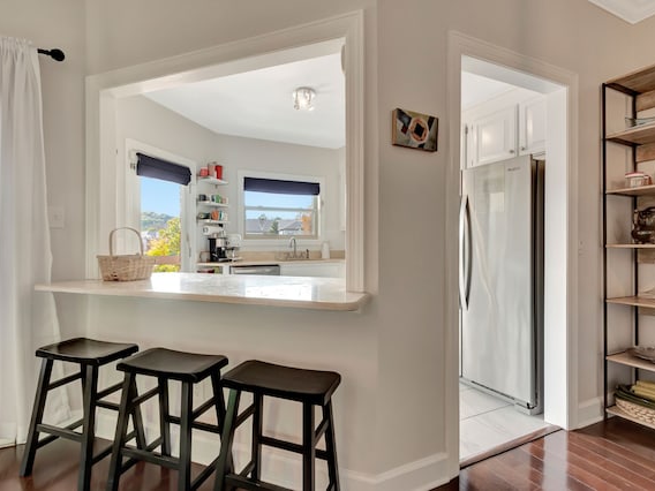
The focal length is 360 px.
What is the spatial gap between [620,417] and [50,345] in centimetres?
344

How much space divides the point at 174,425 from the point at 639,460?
2.45m

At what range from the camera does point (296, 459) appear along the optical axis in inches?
66.7

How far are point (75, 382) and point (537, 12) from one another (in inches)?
135

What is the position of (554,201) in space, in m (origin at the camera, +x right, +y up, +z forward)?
(1.40, 0.28, 2.33)

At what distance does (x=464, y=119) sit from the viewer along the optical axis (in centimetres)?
353

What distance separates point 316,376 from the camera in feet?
4.70

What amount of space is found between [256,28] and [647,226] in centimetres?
257

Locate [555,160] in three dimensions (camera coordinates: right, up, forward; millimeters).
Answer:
(1401, 523, 2316)

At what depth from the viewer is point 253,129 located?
4.58m

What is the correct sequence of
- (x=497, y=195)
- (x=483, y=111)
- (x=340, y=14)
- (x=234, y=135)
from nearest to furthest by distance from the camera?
(x=340, y=14) → (x=497, y=195) → (x=483, y=111) → (x=234, y=135)

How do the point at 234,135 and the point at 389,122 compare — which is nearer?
the point at 389,122

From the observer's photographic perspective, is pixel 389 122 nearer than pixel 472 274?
Yes

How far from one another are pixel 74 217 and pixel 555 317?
3.01 meters

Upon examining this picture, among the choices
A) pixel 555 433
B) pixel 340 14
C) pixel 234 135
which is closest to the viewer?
pixel 340 14

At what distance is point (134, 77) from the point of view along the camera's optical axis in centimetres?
205

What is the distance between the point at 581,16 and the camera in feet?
7.55

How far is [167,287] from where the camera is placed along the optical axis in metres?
1.77

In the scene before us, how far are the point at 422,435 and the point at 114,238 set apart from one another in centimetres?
204

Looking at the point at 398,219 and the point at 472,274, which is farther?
the point at 472,274

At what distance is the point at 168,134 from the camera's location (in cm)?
377

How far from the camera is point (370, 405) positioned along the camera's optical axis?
1610mm

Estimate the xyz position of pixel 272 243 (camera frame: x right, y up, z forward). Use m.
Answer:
(-0.80, 0.02, 5.22)
